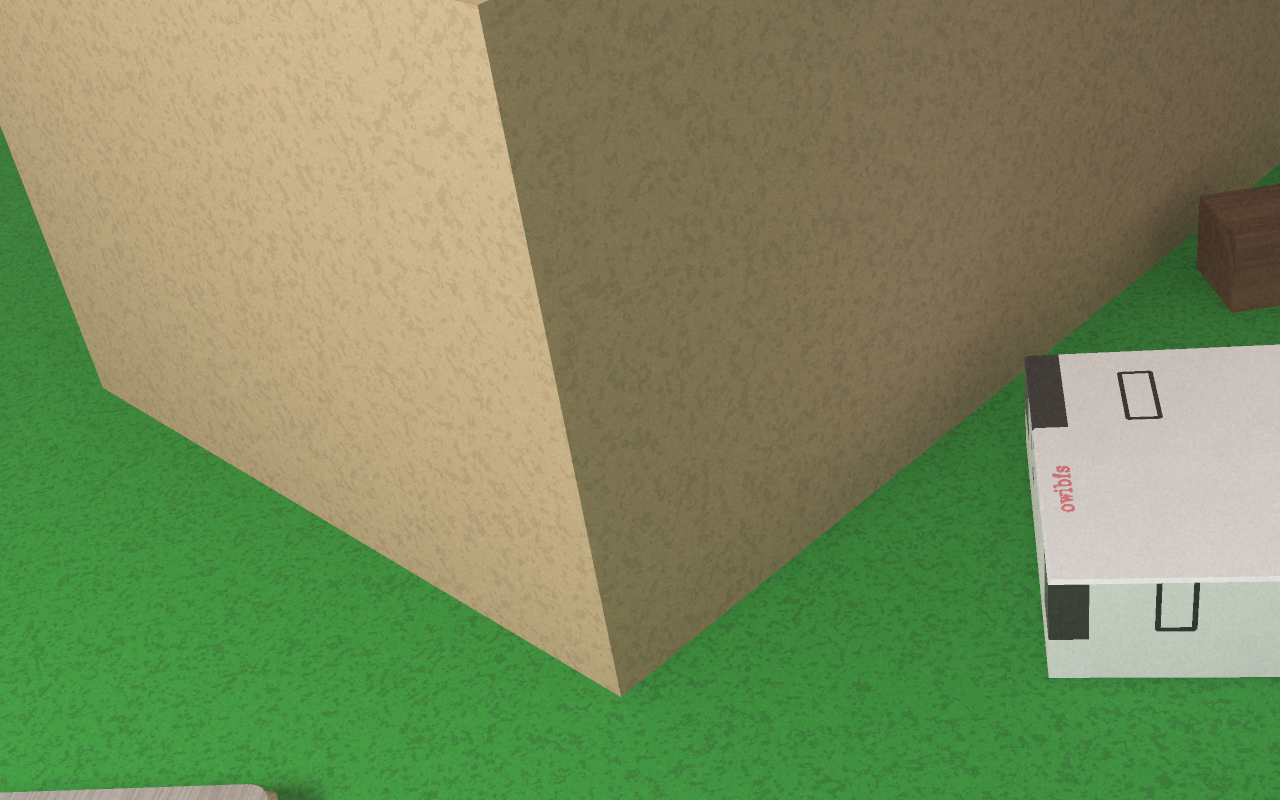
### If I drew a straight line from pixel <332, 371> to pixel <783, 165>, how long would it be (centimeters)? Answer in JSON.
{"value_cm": 12.9}

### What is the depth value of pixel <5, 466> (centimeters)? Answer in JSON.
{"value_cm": 50.3}

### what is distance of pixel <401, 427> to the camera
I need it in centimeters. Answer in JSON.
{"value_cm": 38.4}

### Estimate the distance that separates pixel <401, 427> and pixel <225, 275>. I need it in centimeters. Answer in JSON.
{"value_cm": 7.4}

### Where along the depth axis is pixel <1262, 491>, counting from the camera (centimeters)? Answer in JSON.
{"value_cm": 35.3}

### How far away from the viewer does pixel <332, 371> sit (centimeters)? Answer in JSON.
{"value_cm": 39.7}

